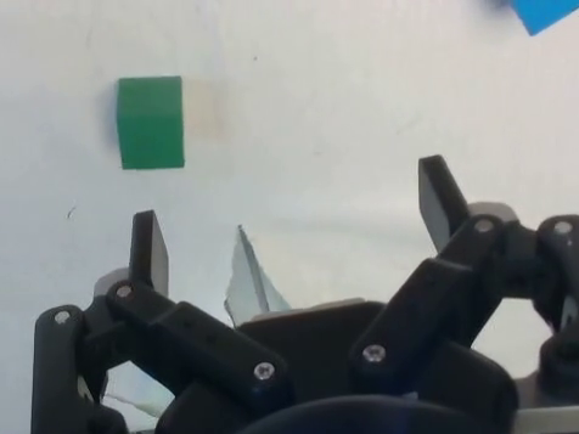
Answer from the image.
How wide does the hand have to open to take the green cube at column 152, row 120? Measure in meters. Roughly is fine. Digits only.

0.05

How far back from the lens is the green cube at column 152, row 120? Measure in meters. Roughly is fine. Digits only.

0.54

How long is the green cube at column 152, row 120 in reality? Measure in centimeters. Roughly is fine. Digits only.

7

